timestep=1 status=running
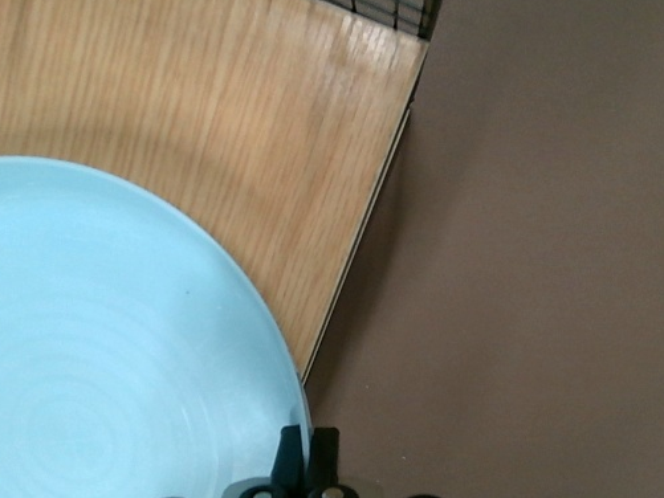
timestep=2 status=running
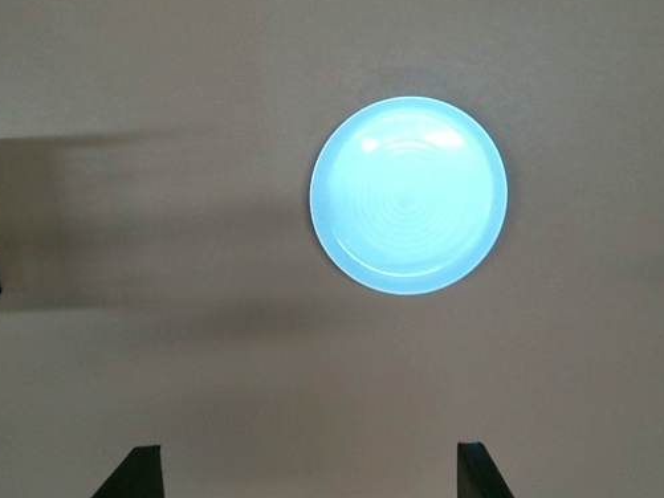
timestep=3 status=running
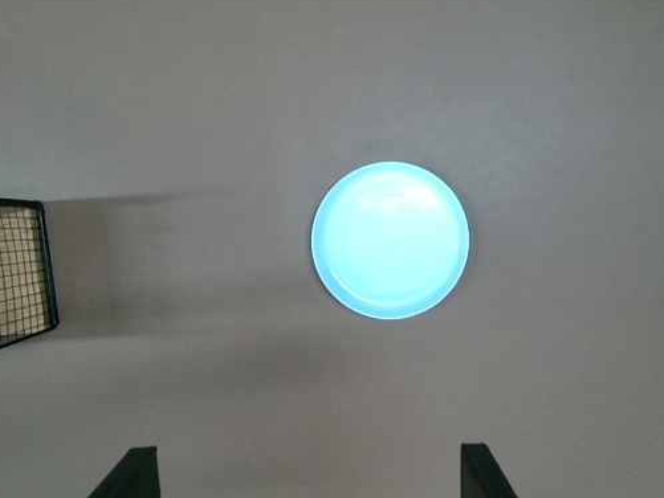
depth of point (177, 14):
61.1 cm.
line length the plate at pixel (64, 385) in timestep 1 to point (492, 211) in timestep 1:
24.0 cm.
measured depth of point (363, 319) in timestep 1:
32.3 cm.
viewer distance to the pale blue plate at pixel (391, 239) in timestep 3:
61.0 cm.
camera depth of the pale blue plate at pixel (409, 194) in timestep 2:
49.1 cm.
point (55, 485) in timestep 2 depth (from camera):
57.1 cm.
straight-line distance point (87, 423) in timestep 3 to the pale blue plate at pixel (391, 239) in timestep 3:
45.0 cm.
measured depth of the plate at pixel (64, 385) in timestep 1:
16.7 cm.
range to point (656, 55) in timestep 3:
58.4 cm.
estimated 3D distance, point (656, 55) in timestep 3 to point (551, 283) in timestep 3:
28.5 cm.
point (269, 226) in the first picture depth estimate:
15.3 cm.
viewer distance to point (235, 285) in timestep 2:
52.0 cm.
